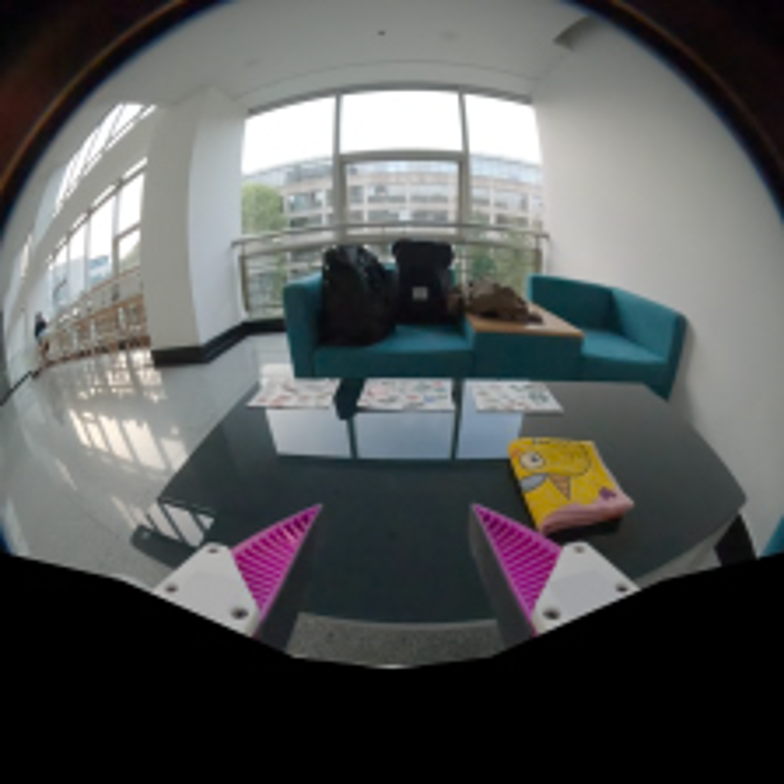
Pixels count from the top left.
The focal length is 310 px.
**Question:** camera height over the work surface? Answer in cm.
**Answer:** 32.9 cm.

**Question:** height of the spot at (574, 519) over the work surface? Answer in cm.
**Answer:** 2.1 cm.

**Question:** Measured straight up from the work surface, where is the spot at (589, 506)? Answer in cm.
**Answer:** 2.8 cm.

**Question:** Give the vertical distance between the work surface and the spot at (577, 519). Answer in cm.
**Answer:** 2.0 cm.

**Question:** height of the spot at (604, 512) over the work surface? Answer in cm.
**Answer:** 1.9 cm.

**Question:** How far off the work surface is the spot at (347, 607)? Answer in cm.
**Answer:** 0.0 cm.

